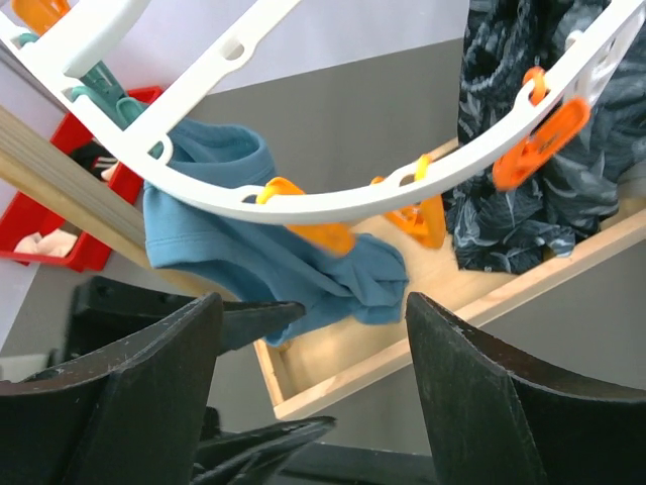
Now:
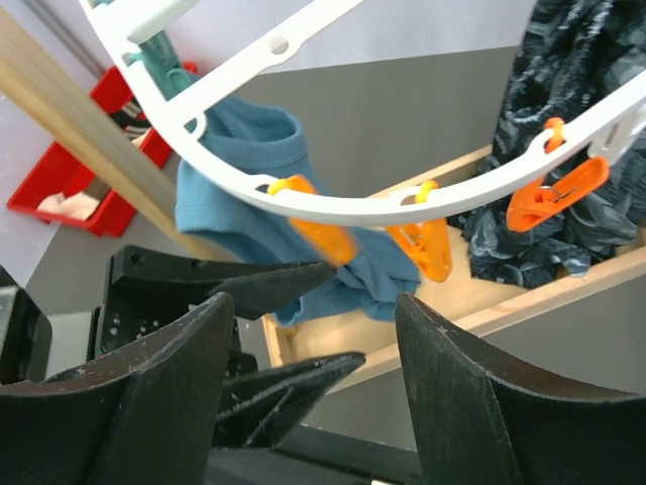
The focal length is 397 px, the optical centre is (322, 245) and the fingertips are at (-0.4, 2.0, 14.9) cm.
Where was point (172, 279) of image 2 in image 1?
[138, 313]
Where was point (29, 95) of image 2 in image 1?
out of view
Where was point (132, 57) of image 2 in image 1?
[75, 91]
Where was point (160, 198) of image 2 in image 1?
[133, 234]
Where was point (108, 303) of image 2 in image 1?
[70, 337]
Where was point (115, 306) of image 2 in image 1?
[77, 340]
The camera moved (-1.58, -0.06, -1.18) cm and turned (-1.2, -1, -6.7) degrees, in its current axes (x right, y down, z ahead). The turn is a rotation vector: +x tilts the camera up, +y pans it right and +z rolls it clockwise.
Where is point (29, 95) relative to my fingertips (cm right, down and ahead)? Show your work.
In image 1: out of view, so can't triangulate
Estimated depth ≈ 22.7 cm
Right of the camera ≈ -17.0 cm
Down from the camera ≈ -8.7 cm
Offset = (right, down, depth) - fingertips = (-17.0, -8.7, 22.7) - (-0.4, 2.0, 14.9) = (-16.6, -10.7, 7.8) cm
Between the fingers? no
